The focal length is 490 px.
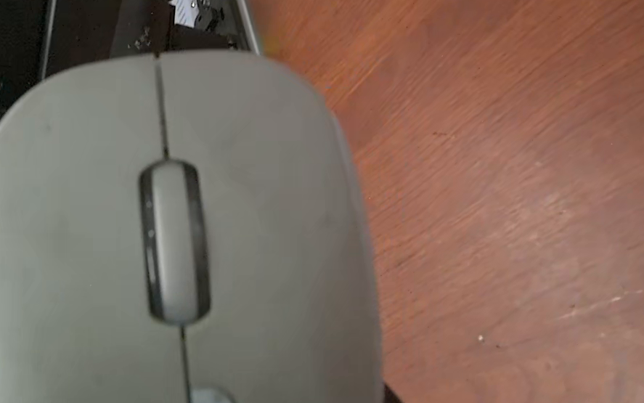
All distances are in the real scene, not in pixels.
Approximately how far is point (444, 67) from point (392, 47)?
1.54 inches

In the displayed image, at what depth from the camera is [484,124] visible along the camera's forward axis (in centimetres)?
27.1

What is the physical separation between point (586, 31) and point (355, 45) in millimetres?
133

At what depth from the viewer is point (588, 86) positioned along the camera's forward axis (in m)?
0.237

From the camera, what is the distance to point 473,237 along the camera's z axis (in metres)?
0.275

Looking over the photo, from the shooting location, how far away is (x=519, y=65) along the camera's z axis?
10.14 inches

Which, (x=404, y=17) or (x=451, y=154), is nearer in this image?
(x=451, y=154)

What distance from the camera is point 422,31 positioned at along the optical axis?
11.68 inches

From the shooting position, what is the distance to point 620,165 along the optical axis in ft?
0.756

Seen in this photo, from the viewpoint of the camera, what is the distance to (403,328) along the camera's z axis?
1.003ft

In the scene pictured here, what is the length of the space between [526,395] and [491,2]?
17.0 centimetres

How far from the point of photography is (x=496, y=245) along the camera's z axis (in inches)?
10.51

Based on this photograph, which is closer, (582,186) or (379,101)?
(582,186)

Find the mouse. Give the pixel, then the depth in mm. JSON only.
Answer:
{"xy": [168, 303], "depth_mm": 67}

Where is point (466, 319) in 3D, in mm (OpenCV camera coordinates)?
(65, 51, 278)

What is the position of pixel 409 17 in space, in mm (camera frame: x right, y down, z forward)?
(50, -102, 303)

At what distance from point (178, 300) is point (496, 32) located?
0.241 metres
